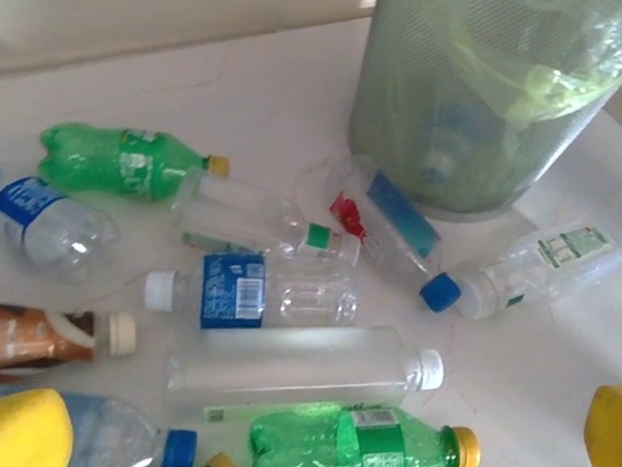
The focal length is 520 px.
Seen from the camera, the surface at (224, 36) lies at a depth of 67.7 cm.
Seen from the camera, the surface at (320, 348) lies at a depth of 38.0 cm.
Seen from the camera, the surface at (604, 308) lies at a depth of 50.6 cm.
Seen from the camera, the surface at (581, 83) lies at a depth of 37.6 cm.
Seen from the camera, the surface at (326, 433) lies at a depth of 34.4 cm.
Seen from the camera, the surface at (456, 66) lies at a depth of 38.7 cm.
